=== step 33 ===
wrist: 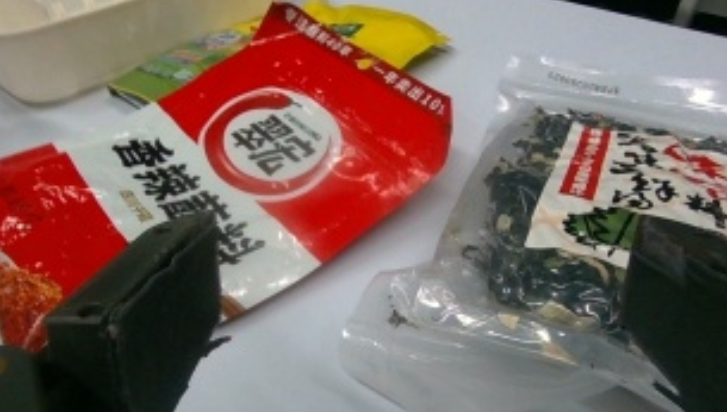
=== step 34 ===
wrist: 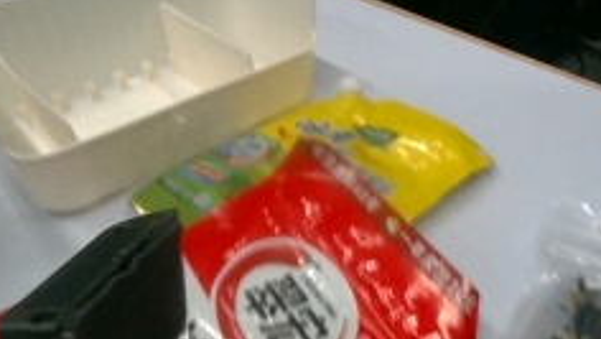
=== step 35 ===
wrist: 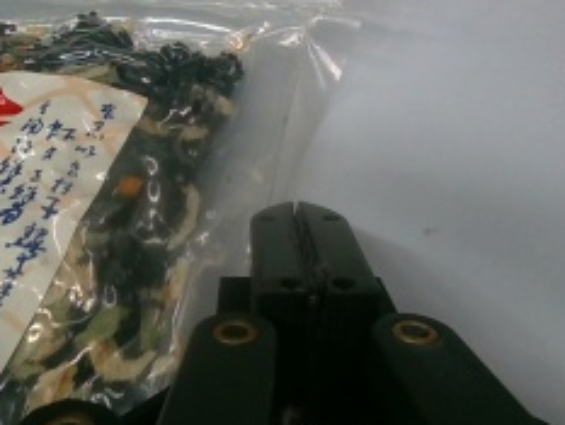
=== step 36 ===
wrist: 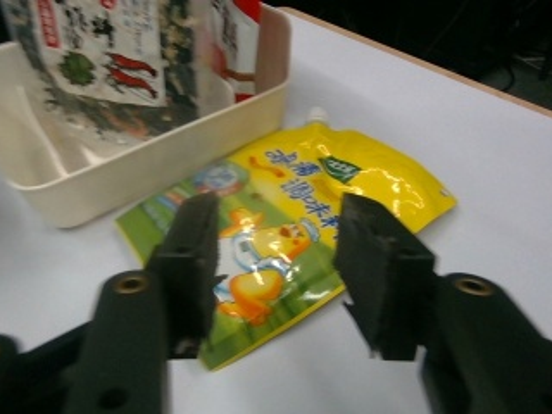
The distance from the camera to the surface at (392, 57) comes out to 44 centimeters.
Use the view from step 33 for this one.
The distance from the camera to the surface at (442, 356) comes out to 16 centimeters.
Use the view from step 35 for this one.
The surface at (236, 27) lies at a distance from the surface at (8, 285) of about 8 centimeters.
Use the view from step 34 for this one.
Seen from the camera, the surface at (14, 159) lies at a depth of 32 centimeters.
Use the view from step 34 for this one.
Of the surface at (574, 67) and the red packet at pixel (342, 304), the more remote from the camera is the surface at (574, 67).
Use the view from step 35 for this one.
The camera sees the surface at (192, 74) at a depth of 10 centimeters.
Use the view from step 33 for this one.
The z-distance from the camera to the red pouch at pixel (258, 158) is 25 centimeters.
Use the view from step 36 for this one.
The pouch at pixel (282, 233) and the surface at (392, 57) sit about 30 centimeters from each other.
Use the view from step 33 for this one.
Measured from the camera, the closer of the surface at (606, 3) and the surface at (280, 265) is the surface at (280, 265).
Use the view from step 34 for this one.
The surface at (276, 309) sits 26 centimeters from the camera.
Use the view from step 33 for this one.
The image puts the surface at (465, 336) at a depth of 16 centimeters.
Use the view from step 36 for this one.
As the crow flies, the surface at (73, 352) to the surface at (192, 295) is 2 centimeters.
